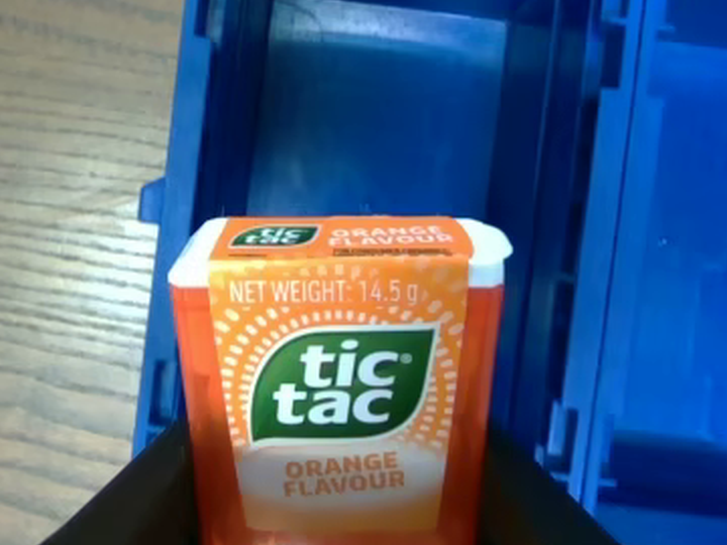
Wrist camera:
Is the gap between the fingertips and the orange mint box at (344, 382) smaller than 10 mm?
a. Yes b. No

b

